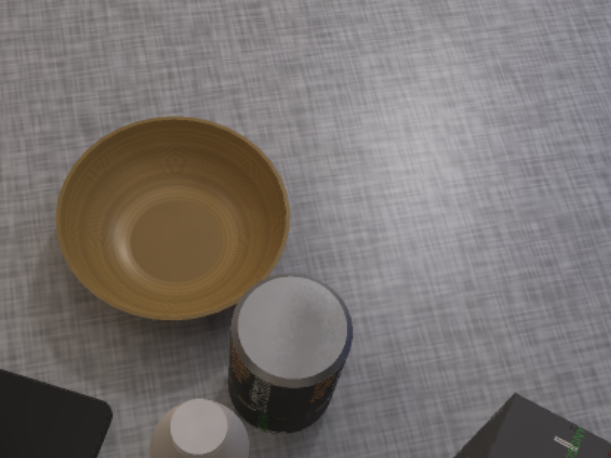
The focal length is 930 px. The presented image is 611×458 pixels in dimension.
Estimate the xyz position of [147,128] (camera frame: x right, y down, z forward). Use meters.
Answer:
(-0.117, -0.075, 0.692)

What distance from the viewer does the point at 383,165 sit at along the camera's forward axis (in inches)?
29.40

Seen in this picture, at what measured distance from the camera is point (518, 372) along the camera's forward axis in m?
0.674

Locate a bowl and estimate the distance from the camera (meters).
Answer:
(172,218), 0.702 meters

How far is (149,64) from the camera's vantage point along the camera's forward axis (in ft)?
2.531

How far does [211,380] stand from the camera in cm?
65.1

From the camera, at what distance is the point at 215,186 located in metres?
0.711

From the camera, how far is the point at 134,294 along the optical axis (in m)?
0.661

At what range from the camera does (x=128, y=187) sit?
2.303 ft

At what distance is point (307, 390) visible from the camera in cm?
55.2

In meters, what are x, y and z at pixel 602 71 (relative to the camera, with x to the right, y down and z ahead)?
(0.259, -0.137, 0.812)

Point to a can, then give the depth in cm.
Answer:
[286,352], 54.9 cm
